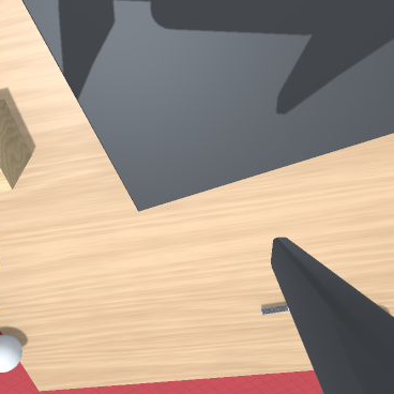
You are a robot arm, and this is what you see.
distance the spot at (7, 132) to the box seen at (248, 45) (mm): 124
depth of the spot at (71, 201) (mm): 257
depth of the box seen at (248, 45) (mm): 179
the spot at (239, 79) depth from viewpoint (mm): 187
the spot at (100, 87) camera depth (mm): 187
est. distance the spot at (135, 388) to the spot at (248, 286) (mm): 148
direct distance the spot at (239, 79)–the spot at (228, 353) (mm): 227
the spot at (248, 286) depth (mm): 300
